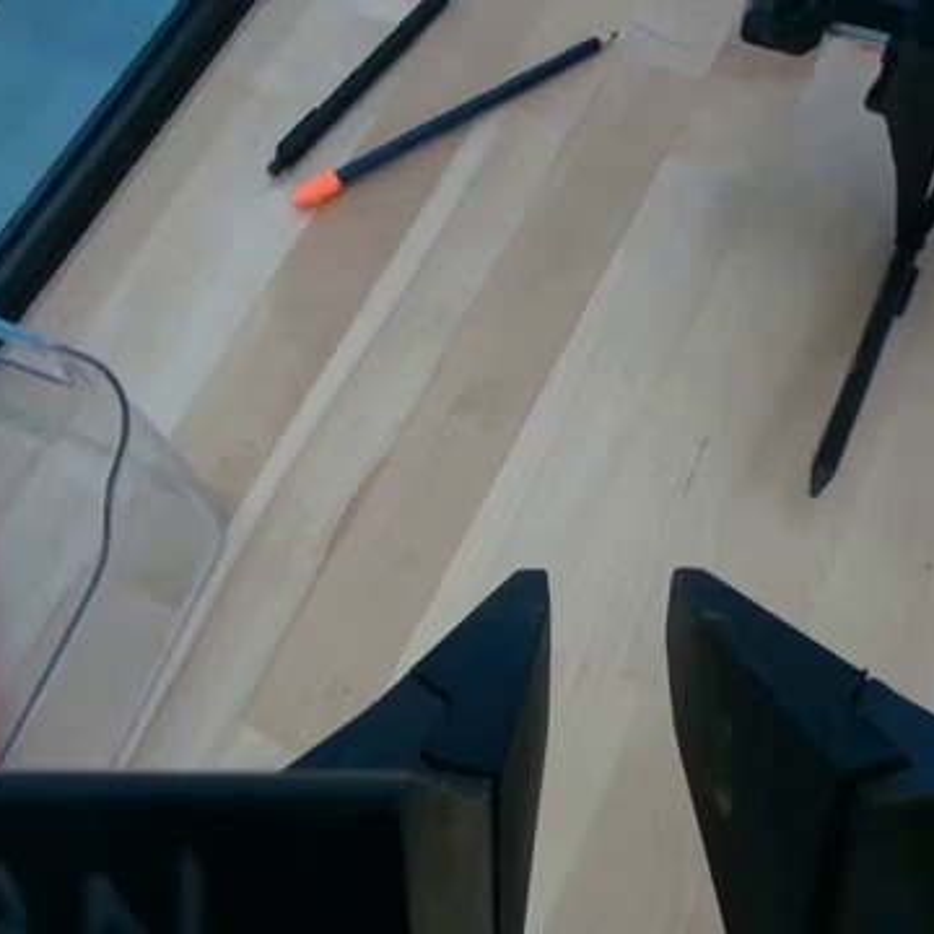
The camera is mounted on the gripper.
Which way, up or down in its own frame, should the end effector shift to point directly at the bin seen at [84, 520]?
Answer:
Down
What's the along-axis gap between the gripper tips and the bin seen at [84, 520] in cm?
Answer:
23.8 centimetres
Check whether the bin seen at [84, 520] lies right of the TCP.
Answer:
Nope
